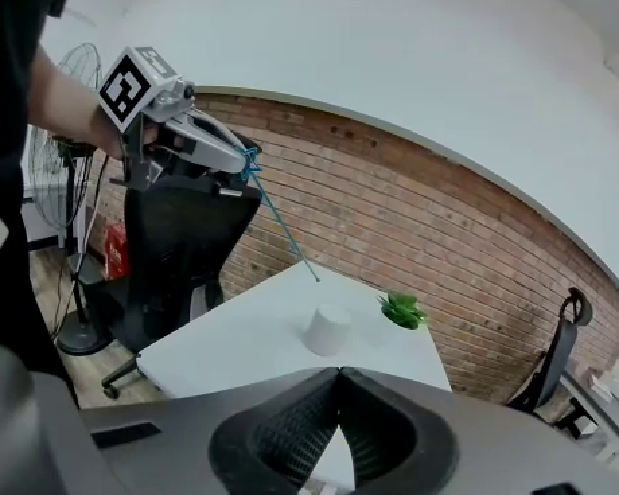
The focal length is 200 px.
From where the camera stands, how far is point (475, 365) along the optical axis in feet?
2.832

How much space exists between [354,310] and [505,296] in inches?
35.47

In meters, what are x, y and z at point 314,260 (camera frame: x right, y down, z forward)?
(0.023, 0.063, 1.019)

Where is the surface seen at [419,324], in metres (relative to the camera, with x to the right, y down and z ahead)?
(0.270, 0.190, 0.434)

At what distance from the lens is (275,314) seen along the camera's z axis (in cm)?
50.9

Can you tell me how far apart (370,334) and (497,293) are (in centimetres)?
85.3

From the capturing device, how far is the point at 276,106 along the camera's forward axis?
95.3 cm

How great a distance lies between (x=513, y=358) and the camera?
78.5 centimetres

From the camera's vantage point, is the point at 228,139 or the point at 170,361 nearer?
the point at 228,139

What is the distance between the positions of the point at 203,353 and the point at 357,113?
0.943 m

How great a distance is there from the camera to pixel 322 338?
15.51 inches

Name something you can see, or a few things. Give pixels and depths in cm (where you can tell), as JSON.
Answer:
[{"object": "stick", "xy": [294, 244]}, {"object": "cup", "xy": [330, 328], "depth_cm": 38.5}]

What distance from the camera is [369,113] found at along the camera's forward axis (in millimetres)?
741

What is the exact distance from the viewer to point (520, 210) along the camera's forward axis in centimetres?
70.3

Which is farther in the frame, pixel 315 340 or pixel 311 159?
pixel 311 159

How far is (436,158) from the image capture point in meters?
0.797

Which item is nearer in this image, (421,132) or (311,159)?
(421,132)

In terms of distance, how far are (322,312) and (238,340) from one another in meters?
0.180
